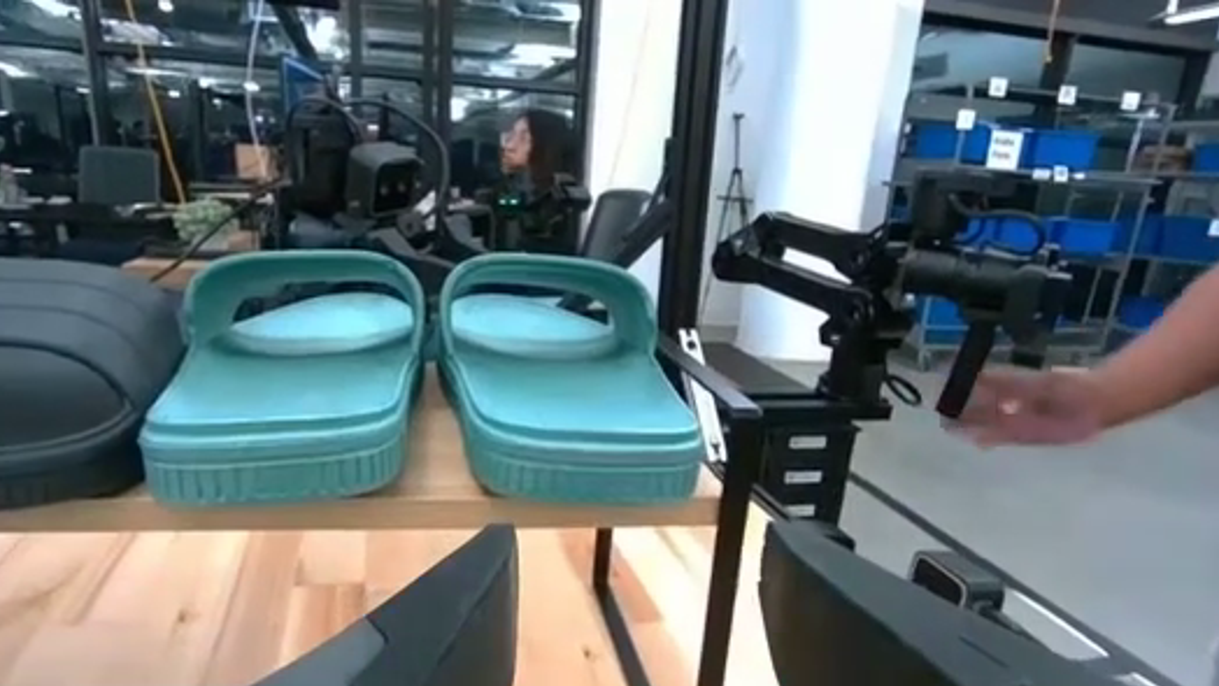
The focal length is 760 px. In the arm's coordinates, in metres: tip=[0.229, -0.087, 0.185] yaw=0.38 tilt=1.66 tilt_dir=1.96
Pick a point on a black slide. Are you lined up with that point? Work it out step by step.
Black slide: pixel (1, 359)
Where the gripper would land if lowered straight down: below the picture
Offset right in the picture ≈ -0.198 m
Offset up in the picture ≈ 0.140 m
Picture right, in the arm's axes = (cos(yaw), sin(yaw)) = (cos(0.38), sin(0.38)) = (0.929, 0.371)
Picture up, in the arm's axes = (-sin(yaw), cos(yaw)) = (-0.371, 0.929)
Move = offset right · picture right + offset up · picture up = -0.198 · (0.929, 0.371) + 0.140 · (-0.371, 0.929) = (-0.236, 0.057) m
Target = tip + move = (0.229, -0.087) + (-0.236, 0.057) = (-0.007, -0.030) m
Length of the move = √((-0.236)² + 0.057²) = 0.243 m
Lined up (within 0.02 m)? 0.243 ≥ 0.02, so no
